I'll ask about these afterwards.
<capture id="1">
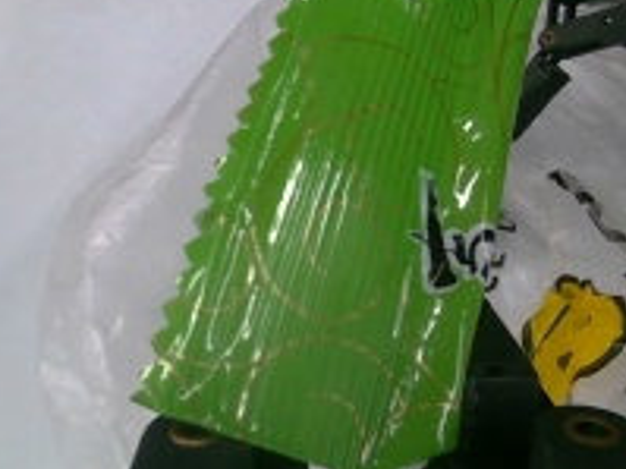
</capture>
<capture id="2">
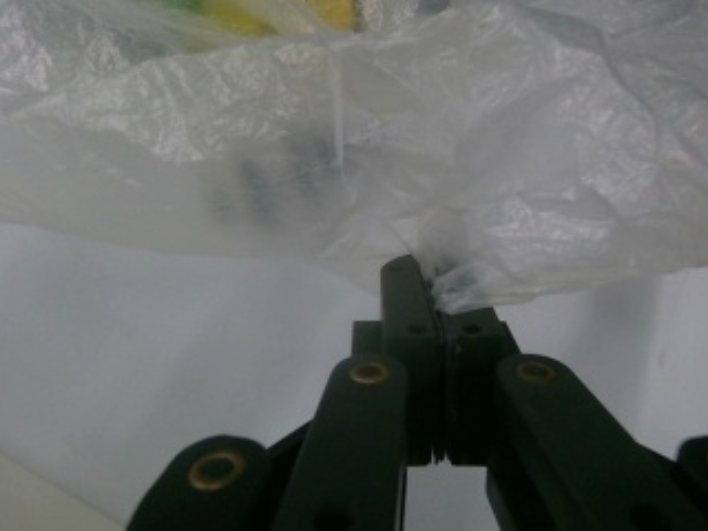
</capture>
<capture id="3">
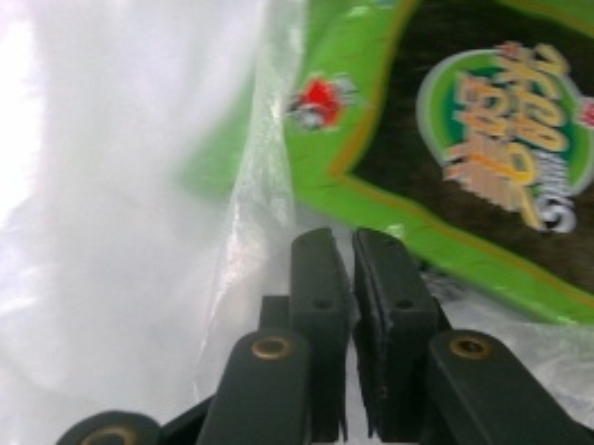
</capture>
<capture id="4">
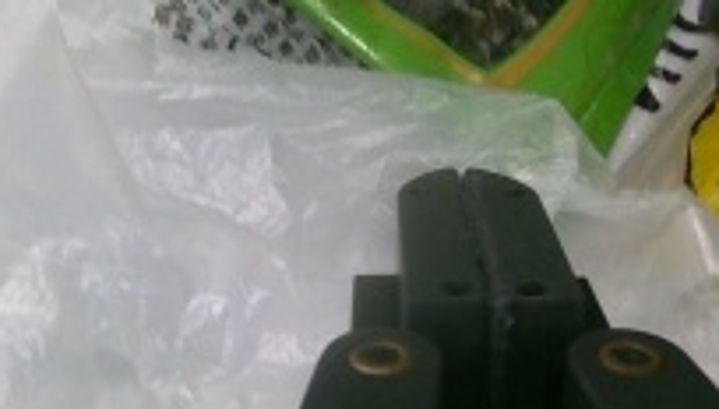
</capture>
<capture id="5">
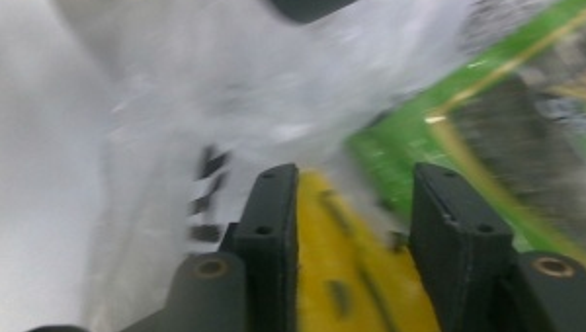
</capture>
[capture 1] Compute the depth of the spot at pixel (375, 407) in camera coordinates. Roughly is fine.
Looks like 77 mm.
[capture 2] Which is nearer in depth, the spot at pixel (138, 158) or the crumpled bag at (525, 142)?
That's the crumpled bag at (525, 142).
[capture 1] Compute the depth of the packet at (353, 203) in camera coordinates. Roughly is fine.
Somewhere near 80 mm.
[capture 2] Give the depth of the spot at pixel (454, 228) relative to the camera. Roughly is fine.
104 mm.
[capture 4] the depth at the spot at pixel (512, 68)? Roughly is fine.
Roughly 145 mm.
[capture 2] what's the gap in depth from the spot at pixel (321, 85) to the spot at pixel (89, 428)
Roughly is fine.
26 mm.
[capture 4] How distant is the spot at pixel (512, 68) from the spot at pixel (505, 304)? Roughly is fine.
The distance is about 80 mm.
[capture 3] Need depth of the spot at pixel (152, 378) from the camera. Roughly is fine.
About 113 mm from the camera.
